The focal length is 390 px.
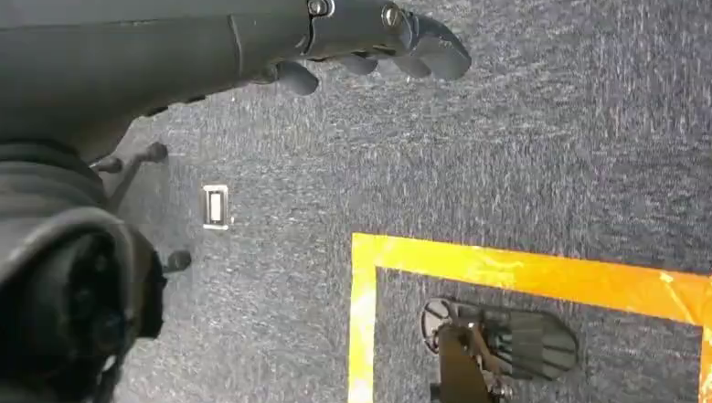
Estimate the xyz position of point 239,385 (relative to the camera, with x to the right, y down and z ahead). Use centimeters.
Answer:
(-30.1, 47.5, 102.4)

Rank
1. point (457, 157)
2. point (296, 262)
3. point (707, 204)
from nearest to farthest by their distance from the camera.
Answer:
point (707, 204) < point (457, 157) < point (296, 262)

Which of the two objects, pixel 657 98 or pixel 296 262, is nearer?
pixel 657 98

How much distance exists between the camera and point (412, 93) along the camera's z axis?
0.69 m

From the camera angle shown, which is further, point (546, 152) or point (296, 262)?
point (296, 262)

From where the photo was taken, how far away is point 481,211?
24.25 inches

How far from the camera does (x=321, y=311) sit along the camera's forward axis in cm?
83.7

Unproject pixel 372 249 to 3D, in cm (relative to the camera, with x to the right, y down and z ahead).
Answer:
(3.2, 9.2, 74.7)

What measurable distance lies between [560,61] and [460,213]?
268 mm

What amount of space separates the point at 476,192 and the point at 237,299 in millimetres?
685

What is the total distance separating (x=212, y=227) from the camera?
1.06m

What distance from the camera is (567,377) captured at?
537 mm

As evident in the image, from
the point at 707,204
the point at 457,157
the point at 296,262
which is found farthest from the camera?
the point at 296,262

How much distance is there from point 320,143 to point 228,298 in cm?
49.7

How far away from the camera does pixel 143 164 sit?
49.48 inches

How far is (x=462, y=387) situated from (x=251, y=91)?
0.81 meters

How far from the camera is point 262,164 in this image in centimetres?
93.1

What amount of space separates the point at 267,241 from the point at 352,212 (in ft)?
0.87

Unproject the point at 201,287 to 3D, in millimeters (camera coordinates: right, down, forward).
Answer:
(-427, 238, 1103)

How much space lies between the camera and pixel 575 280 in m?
0.53

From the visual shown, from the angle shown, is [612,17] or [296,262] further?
[296,262]

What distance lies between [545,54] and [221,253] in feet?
2.84

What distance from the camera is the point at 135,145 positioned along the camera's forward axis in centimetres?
129.5
